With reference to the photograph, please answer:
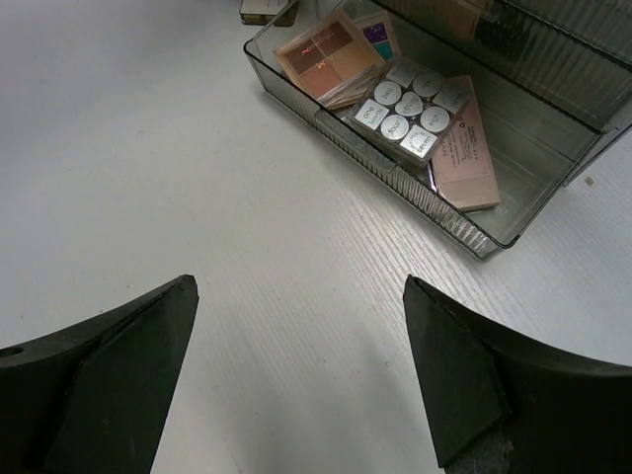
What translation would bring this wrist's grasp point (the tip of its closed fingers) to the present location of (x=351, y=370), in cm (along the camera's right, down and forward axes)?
(3.1, 7.5, 12.7)

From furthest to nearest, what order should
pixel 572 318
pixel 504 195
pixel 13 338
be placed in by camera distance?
pixel 13 338
pixel 504 195
pixel 572 318

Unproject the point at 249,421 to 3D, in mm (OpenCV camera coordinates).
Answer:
(-49, 130, 280)

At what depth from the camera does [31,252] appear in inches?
13.72

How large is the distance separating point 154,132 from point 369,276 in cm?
23.9

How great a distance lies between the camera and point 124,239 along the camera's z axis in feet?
1.099

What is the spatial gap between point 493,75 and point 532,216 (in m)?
0.110

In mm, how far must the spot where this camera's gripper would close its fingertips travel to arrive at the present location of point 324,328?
146

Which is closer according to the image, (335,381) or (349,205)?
(335,381)

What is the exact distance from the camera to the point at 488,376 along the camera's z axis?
0.078 meters

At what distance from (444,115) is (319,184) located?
10.8cm

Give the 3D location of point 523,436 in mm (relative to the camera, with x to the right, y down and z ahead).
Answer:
(36, 33, 66)

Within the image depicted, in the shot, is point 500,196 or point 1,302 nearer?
point 500,196

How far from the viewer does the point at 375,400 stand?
0.268 metres

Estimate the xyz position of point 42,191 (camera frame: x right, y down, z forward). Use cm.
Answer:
(-26.0, -4.9, 36.3)

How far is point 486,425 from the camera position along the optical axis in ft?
0.259

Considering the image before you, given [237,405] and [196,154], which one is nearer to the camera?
[237,405]

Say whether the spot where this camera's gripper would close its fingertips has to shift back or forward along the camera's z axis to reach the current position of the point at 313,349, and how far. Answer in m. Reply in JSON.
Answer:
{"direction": "forward", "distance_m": 0.135}

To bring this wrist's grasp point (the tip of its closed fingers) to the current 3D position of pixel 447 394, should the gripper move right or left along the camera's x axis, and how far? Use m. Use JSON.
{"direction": "right", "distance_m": 0.041}

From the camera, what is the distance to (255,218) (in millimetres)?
318

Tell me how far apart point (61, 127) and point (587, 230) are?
0.468 meters

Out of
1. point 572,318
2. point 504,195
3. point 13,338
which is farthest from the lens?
point 13,338

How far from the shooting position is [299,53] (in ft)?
1.035

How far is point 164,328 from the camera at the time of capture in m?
0.117

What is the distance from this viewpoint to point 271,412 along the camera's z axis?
10.96 inches

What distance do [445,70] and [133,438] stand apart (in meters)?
0.329

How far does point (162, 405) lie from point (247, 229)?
209 millimetres
